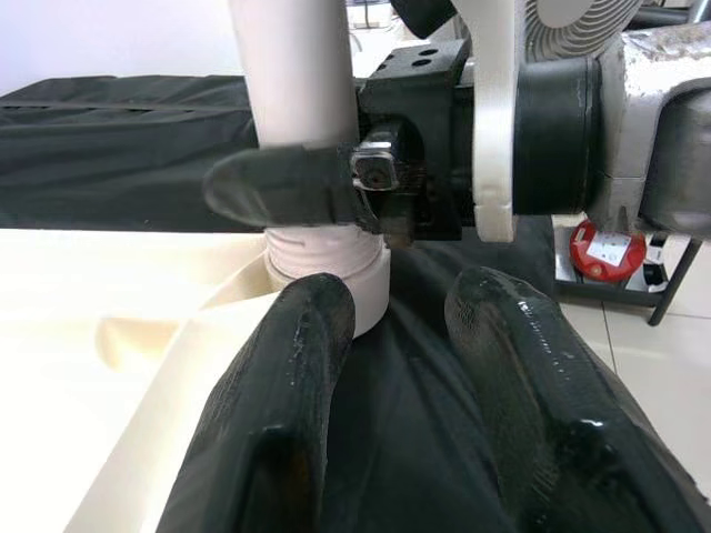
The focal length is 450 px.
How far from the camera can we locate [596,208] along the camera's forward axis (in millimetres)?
119

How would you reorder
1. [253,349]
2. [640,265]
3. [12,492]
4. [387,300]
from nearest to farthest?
[253,349] → [12,492] → [387,300] → [640,265]

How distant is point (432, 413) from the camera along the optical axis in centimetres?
18.6

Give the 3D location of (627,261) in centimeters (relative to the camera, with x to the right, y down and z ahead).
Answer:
(60.6, -0.9, 100.9)

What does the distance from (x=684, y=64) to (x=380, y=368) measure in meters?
0.156

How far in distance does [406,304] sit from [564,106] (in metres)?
0.140

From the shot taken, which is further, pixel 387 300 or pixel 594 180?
pixel 387 300

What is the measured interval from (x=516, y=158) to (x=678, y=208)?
0.129 feet

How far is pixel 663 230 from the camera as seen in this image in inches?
4.44

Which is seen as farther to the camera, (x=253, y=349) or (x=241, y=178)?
(x=241, y=178)

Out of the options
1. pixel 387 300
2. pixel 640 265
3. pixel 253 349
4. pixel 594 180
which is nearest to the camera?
pixel 253 349

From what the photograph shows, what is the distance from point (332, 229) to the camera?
0.164m

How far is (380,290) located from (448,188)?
0.087m

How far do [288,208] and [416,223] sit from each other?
1.59 inches

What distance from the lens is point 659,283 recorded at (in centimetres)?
101.8

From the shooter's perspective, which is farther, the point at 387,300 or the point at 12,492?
the point at 387,300

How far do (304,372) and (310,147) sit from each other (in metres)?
0.098

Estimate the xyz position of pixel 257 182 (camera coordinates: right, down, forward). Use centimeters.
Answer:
(-3.2, -2.6, 14.0)

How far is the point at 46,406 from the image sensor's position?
185 mm

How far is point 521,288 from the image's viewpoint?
0.266 ft

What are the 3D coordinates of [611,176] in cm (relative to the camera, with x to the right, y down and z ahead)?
(6.2, -2.2, 10.9)

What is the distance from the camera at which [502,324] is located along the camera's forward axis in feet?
0.233

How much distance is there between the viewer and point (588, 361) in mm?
62
